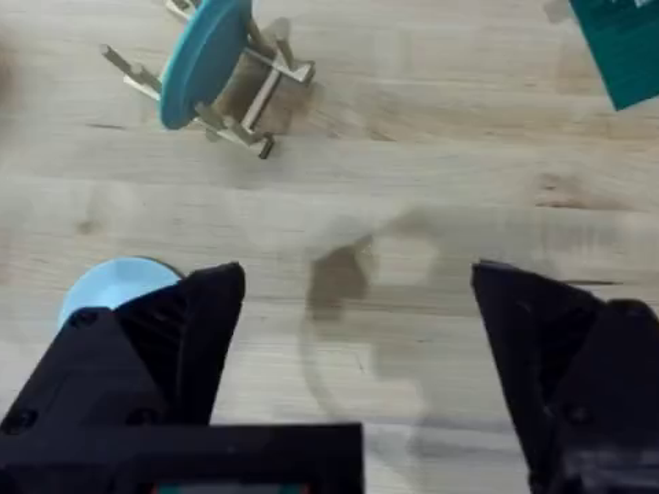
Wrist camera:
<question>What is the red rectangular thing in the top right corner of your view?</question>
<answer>The thing in the top right corner is dark green or teal, not red.</answer>
<question>Tell me the distance from the viewpoint to the surface at x=634, y=78.</question>
<answer>Approx. 382 mm</answer>
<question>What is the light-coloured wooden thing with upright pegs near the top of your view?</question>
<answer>A dish rack</answer>
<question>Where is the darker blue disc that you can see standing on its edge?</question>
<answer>In the wooden rack</answer>
<question>From where this photo was taken, how far away is the light blue plate located at x=116, y=286?</question>
<answer>Approx. 412 mm</answer>
<question>How far from the camera would you say the surface at x=427, y=191 is?</question>
<answer>Approx. 396 mm</answer>
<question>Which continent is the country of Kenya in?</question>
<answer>Kenya is in Africa.</answer>
